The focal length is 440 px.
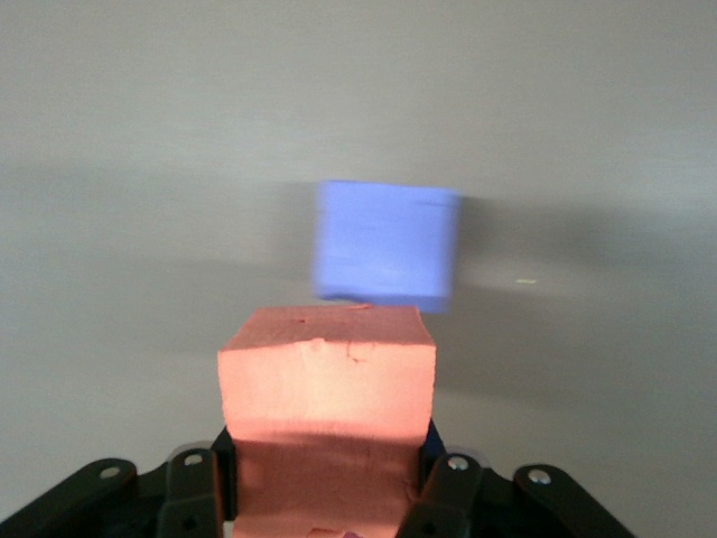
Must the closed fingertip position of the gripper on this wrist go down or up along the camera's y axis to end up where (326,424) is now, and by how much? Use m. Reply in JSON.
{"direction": "up", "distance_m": 0.021}

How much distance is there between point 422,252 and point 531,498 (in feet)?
0.398

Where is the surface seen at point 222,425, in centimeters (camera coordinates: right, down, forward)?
(-9.8, 10.6, 30.2)

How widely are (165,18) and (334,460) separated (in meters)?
0.270

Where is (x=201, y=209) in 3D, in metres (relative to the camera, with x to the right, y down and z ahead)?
(-0.103, -0.041, 0.276)

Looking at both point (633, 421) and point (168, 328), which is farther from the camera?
point (168, 328)

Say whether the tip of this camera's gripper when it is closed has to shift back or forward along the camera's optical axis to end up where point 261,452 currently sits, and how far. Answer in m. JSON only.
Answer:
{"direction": "back", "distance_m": 0.044}

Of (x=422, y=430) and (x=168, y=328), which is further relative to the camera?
(x=168, y=328)

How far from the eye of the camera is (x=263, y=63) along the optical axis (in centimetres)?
25.5

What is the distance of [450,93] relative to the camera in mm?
244

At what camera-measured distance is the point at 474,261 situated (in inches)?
10.19

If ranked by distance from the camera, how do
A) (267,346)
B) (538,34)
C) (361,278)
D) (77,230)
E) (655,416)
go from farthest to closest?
(77,230) → (655,416) → (538,34) → (361,278) → (267,346)

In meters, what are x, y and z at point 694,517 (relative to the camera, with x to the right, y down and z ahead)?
(0.205, 0.150, 0.267)

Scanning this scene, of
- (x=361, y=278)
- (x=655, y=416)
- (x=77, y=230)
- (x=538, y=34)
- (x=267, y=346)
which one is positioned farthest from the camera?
(x=77, y=230)

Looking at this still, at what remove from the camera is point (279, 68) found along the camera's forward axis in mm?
254

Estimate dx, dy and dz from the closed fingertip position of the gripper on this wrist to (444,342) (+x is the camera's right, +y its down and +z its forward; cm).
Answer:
(6.1, -2.0, 10.6)

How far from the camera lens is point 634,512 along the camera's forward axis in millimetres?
272

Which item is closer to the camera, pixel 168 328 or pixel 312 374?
pixel 312 374

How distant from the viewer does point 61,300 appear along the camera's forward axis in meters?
0.302

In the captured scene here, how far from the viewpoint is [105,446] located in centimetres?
31.9

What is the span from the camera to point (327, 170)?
0.261 metres

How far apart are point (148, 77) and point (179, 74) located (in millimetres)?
21

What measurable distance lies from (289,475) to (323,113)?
0.663 feet

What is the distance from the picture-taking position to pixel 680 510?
0.878 feet

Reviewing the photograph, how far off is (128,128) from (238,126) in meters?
0.073

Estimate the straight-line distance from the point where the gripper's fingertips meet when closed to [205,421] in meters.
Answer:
0.176

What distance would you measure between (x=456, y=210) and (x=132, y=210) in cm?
20.7
